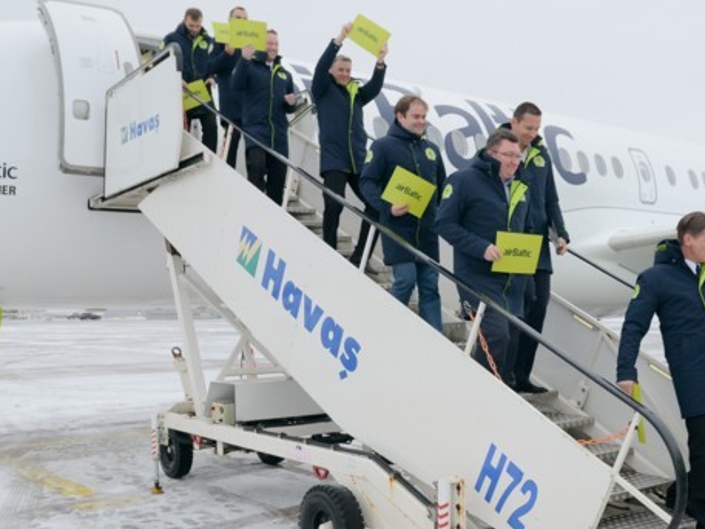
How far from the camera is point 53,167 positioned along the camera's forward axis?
628 cm

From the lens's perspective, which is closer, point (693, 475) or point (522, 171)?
point (693, 475)

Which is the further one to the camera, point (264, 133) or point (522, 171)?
point (264, 133)

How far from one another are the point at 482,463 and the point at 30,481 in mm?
4323

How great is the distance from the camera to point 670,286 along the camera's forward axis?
3559 millimetres

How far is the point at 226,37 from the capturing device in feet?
19.4

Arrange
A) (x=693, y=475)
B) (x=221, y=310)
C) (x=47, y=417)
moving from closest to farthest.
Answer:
(x=693, y=475)
(x=221, y=310)
(x=47, y=417)

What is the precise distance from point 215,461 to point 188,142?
3.06 meters

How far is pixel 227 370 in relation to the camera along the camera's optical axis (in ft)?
22.5

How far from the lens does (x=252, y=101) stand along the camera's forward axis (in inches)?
238

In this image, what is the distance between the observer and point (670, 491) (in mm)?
3986

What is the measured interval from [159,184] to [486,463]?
3.25m

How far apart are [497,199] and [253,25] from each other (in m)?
2.53

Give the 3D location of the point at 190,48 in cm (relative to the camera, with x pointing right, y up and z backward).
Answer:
(-130, 174, -654)

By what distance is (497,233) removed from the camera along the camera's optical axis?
387 cm

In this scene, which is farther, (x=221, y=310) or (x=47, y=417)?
(x=47, y=417)

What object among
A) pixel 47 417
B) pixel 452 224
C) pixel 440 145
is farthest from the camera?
pixel 47 417

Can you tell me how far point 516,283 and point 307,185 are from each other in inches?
110

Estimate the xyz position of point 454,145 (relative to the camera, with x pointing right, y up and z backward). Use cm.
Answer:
(106, 123, -819)

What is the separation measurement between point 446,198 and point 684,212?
837cm

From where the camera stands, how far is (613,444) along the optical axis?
167 inches

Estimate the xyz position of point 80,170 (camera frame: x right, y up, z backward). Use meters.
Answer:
(-2.05, 0.71, -6.15)

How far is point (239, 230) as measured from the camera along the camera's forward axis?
4.85 metres
